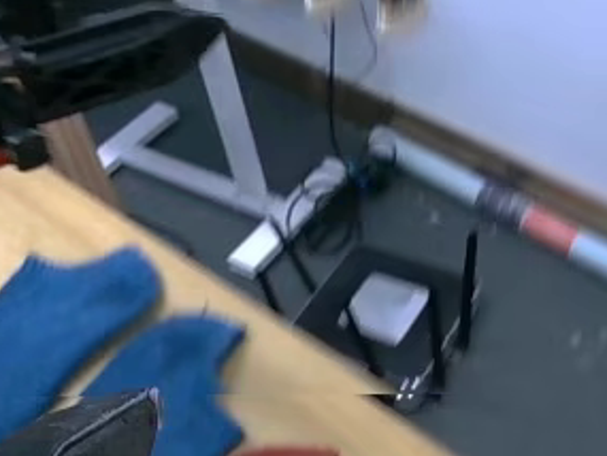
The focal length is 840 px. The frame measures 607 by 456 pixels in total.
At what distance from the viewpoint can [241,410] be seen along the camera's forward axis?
1.399ft

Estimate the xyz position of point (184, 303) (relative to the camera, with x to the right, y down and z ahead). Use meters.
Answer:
(-0.069, 0.045, 0.491)

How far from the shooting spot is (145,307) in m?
0.488

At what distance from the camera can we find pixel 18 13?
0.290 meters

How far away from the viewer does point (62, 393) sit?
17.97 inches

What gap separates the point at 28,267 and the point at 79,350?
8.7cm

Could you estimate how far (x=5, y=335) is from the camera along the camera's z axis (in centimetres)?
49.1

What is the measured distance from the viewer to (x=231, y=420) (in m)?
0.417

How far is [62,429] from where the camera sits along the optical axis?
0.084 m

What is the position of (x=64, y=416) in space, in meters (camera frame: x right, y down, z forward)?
(-0.025, 0.020, 0.090)

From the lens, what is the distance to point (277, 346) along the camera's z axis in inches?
17.92

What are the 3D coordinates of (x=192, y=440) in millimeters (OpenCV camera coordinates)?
(-55, 106, 412)

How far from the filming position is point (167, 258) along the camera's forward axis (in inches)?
20.73
